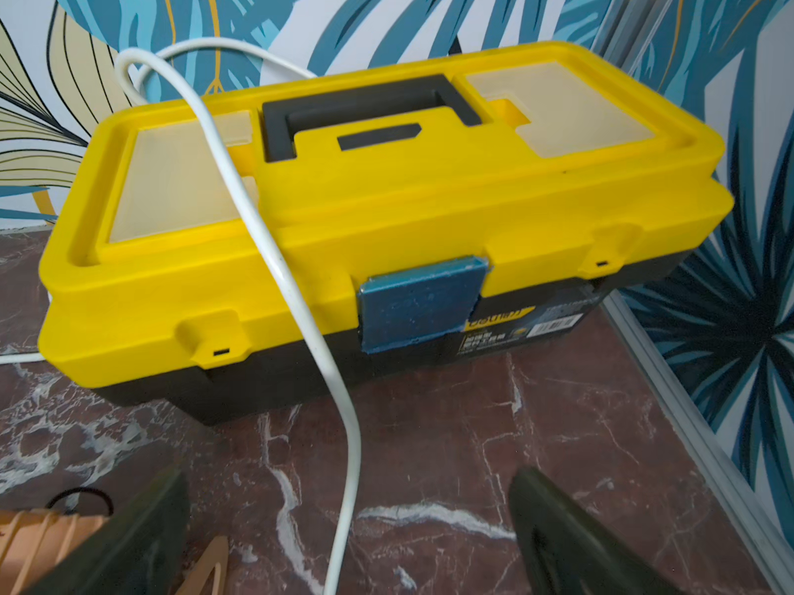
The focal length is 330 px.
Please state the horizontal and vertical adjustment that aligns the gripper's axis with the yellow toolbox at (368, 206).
0.8 cm right, 5.1 cm up
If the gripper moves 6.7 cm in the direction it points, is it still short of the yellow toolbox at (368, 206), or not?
yep
